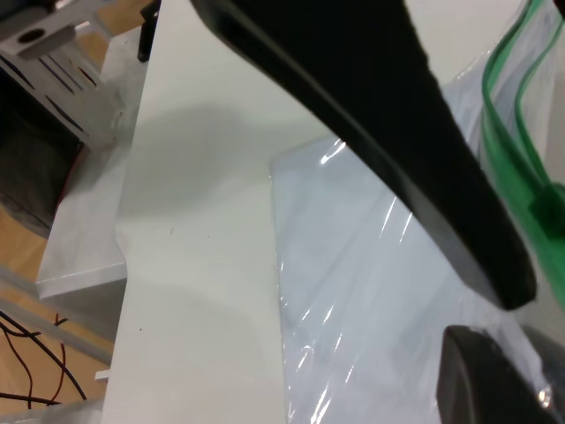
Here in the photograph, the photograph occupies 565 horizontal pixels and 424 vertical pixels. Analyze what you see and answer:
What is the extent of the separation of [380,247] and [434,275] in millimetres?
36

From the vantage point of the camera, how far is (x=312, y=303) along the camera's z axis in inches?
12.44

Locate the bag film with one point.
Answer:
(371, 291)

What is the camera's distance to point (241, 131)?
421mm

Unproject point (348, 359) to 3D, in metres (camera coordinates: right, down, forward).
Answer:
(0.038, 0.077, 0.288)

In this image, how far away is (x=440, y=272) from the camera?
0.290 metres

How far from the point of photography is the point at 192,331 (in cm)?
34.4

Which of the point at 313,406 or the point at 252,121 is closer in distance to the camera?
the point at 313,406

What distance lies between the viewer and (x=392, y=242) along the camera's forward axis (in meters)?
0.313

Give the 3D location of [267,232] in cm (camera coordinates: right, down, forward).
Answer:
(-0.7, 1.1, 35.8)

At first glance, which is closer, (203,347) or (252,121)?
(203,347)

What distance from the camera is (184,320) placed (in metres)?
0.352

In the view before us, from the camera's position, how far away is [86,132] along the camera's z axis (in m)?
1.414

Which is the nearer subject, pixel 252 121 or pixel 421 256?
pixel 421 256

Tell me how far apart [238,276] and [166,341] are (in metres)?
0.063

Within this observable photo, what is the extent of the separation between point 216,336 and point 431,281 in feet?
0.441

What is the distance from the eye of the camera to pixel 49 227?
136.7 centimetres

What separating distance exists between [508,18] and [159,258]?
0.951ft
